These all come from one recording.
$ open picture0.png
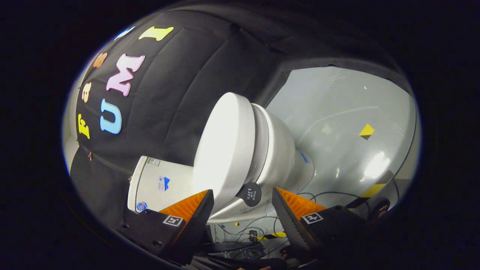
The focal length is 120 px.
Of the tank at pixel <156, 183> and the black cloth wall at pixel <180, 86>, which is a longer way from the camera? the black cloth wall
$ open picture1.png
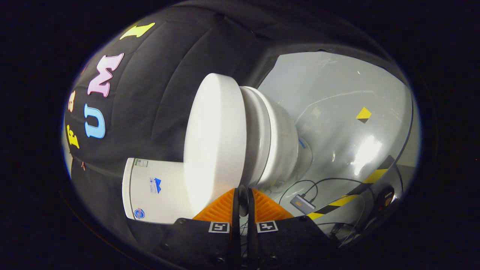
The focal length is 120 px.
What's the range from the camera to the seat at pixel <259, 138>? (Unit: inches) 6.2 inches
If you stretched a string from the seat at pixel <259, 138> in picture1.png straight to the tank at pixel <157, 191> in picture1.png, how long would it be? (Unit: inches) 17.4 inches
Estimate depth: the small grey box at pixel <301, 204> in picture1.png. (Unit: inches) 14.7 inches
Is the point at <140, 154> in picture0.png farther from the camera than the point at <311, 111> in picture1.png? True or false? true
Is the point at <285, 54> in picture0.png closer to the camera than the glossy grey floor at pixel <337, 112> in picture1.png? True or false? false
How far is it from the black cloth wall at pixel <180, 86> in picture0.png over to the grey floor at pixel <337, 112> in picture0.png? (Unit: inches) 37.1 inches
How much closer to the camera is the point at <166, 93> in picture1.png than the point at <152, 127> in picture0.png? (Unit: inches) 5.6 inches
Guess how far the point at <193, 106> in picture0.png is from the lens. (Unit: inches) 31.5 inches
